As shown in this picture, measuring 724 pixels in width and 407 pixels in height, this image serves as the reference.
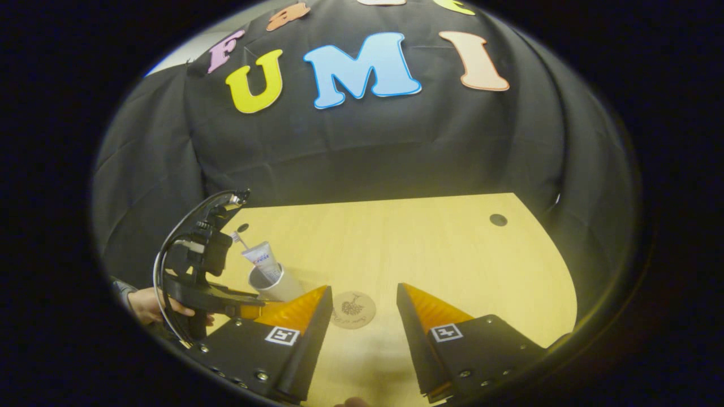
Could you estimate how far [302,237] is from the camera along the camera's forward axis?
507mm

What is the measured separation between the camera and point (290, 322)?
3.27 inches

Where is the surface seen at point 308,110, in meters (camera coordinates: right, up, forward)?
(-0.198, 0.404, 0.549)

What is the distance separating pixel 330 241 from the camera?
18.69 inches

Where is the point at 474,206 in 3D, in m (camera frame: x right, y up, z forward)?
(0.353, 0.008, 0.501)

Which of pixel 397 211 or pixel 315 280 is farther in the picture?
pixel 397 211

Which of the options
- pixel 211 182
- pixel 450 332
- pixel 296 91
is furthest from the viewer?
pixel 211 182

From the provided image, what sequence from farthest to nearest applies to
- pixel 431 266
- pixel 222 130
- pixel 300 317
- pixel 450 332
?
pixel 222 130, pixel 431 266, pixel 300 317, pixel 450 332

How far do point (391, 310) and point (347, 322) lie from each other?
0.08m

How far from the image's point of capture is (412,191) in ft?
2.13

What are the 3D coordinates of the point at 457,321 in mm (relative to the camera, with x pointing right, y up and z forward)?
(55, -75, 76)

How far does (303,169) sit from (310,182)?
6.9cm

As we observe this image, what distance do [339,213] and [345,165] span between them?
210mm

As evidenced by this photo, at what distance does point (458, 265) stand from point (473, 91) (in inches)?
22.75

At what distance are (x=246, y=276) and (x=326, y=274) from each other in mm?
234

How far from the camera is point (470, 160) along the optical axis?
0.52 meters

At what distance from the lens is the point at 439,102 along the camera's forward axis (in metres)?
0.44

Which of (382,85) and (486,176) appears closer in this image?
(382,85)

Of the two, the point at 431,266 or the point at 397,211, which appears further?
the point at 397,211

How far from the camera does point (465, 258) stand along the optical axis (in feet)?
1.13

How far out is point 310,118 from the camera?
568 mm

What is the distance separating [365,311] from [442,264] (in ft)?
0.64

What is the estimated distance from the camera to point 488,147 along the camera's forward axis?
47.3 cm
